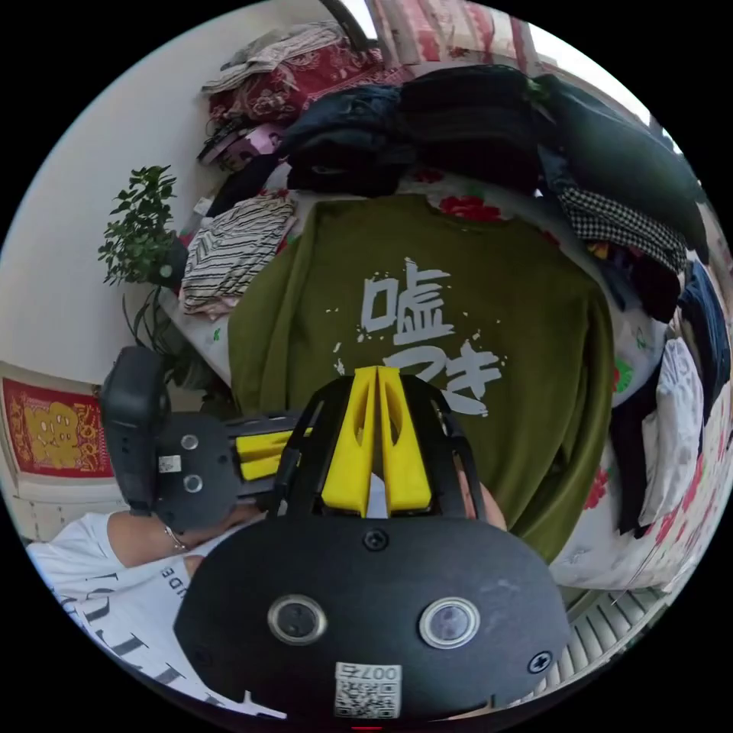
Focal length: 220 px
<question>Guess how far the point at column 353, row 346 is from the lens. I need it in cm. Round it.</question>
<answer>Looks like 40 centimetres.</answer>
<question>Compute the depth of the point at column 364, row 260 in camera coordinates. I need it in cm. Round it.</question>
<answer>It's about 42 centimetres away.</answer>
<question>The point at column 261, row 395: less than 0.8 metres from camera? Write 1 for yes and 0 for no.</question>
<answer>1</answer>
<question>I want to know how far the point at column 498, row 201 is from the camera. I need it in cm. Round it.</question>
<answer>38 centimetres or so.</answer>
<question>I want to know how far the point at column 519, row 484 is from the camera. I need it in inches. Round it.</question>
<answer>10 inches or so.</answer>
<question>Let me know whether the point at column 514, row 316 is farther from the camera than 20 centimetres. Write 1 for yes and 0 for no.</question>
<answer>1</answer>
